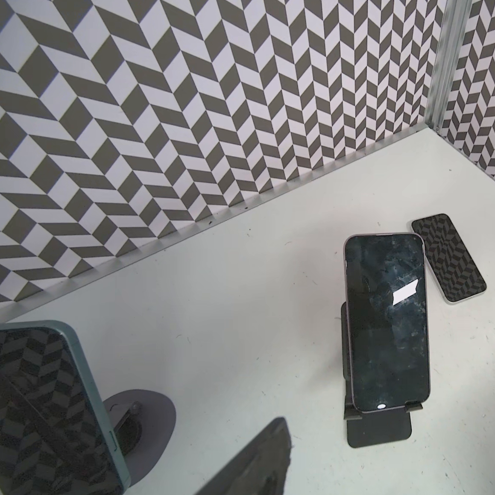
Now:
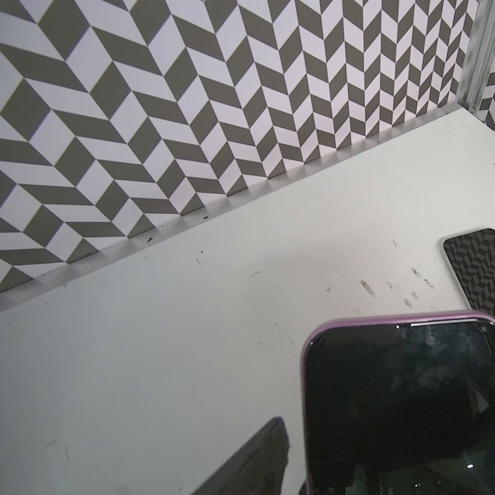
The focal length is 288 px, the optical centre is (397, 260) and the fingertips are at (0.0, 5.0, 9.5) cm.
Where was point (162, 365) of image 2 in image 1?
[235, 296]
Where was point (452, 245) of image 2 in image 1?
[418, 224]
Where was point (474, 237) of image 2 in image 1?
[433, 219]
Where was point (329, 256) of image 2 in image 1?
[335, 232]
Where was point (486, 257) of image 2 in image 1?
[440, 232]
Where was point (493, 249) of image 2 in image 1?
[446, 225]
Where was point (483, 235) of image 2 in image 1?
[439, 217]
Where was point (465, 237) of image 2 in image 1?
[426, 219]
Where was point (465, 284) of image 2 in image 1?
[426, 248]
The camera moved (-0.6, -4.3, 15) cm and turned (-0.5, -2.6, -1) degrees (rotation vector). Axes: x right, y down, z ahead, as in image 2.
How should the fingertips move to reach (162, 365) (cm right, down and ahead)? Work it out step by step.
Same point in image 1: (235, 296)
Lens distortion: small
With the camera's turn undone = (235, 296) rotated by (0.5, 2.6, 1) degrees = (251, 290)
Disparity in x = 251 − 162 = 89 px
Pixels from centre = 251 − 397 = -146 px
Depth = (focal length × move right − pixels from centre × move ahead) ÷ disparity = (288 × (-0.6) − (-146) × 15) ÷ 89 = (-172.8 − (-2190)) ÷ 89 = 2017.2 ÷ 89 = 22.7 cm
Right of the camera ≈ -18.7 cm
Down from the camera ≈ 7.8 cm
From the fingertips = (right, down, depth) − fingertips = (-18.7, 7.8, 22.7) − (0.0, 5.0, 9.5) = (-18.7, 2.8, 13.2) cm
Would the fingertips close on that exact spot? no
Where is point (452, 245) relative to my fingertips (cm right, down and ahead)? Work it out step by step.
Same point in image 1: (418, 224)
Lens distortion: small, but non-square pixels can throw off triangulation
Depth by eye ≈ 32.3 cm
Right of the camera = (x − centre x) × depth ÷ focal length = (452 − 397) × 32.3 ÷ 288 = 6.2 cm
Down from the camera = (y − centre y) × depth ÷ focal length = (245 − 260) × 32.3 ÷ 288 = -1.7 cm
From the fingertips = (right, down, depth) − fingertips = (6.2, -1.7, 32.3) − (0.0, 5.0, 9.5) = (6.2, -6.7, 22.8) cm
Would the fingertips close on that exact spot? no
